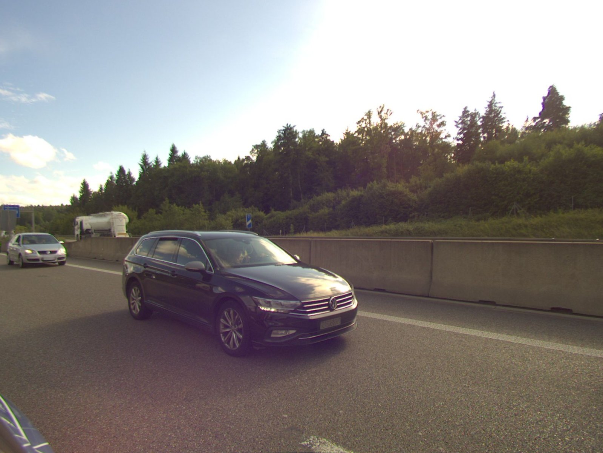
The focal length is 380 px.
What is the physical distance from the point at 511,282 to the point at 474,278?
655mm

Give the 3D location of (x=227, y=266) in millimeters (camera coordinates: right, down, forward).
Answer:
(-1185, 621, 6091)

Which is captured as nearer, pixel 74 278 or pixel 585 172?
pixel 74 278

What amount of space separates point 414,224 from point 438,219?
3351mm

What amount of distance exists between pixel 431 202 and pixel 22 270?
32.7 m

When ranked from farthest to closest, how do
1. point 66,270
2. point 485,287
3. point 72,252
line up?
point 72,252 → point 66,270 → point 485,287

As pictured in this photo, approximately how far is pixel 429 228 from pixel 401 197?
10250 mm

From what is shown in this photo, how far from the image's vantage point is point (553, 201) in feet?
100.0

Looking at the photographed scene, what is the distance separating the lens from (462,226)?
2861 cm

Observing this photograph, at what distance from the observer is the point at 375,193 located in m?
43.1

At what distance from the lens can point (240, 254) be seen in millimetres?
6276

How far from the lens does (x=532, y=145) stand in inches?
1948

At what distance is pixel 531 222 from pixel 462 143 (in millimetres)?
35941

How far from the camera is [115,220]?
44768 mm

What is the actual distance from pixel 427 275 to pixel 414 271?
0.30m

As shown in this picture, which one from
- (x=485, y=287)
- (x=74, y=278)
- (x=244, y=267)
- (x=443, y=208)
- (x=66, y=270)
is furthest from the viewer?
(x=443, y=208)

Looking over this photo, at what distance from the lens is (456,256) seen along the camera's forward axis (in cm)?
762

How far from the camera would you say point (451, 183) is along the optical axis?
3615 centimetres

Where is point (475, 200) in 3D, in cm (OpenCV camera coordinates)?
(1607, -236, 3430)

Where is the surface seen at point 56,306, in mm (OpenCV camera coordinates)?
(-4871, 1549, 7585)

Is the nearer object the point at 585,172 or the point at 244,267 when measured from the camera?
the point at 244,267

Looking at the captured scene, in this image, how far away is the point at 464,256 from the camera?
7.51 metres

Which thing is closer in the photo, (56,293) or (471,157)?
(56,293)
